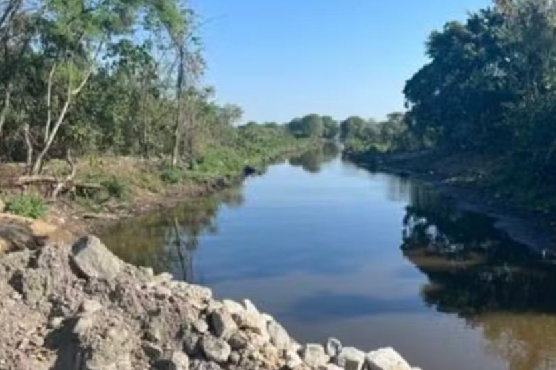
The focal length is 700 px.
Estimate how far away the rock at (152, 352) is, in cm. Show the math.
Edge pixels: (142, 345), (162, 356)
Physical span ≈ 26.3 cm
Apparent span = √((162 − 142)² + (356 − 345)²) = 23 px
Distance from the camera = focal length × physical span / apparent span = 700 × 26.3 / 23 = 800.4 cm
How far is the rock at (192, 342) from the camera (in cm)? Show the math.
Edge pixels: (192, 329), (192, 355)
Physical span ≈ 29.8 cm
Apparent span = 355 − 329 = 26 px
Distance from the camera = focal length × physical span / apparent span = 700 × 29.8 / 26 = 802.3 cm
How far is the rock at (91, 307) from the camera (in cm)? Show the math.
Edge pixels: (80, 305), (102, 307)
Physical span ≈ 25.0 cm
Apparent span = √((102 − 80)² + (307 − 305)²) = 22 px
Distance from the camera = focal length × physical span / apparent span = 700 × 25.0 / 22 = 795.5 cm
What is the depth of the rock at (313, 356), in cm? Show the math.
Edge pixels: (301, 356), (329, 356)
Physical span ≈ 33.9 cm
Apparent span = 329 − 301 = 28 px
Distance from the camera = focal length × physical span / apparent span = 700 × 33.9 / 28 = 847.5 cm
